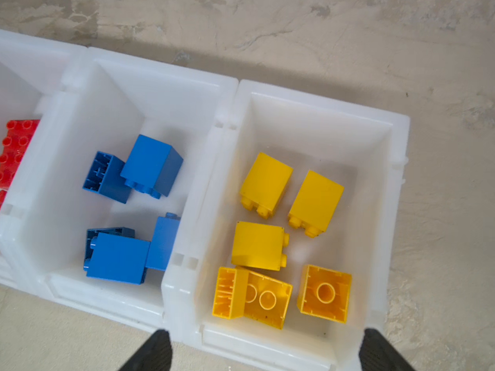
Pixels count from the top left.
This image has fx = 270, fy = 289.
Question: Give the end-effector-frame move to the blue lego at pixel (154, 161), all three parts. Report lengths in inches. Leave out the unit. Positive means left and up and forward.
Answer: (3.6, 0.5, 6.1)

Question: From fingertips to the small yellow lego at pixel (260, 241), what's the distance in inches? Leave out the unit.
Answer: 4.5

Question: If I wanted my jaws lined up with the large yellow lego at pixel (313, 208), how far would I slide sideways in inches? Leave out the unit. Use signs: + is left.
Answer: -1.6

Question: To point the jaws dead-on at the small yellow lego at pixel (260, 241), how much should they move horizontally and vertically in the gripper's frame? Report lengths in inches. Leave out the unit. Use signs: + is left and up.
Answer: (0.1, -1.4)

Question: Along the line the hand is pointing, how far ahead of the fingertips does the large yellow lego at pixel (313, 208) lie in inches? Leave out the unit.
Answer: 4.8

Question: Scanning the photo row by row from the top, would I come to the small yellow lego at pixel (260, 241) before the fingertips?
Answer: yes

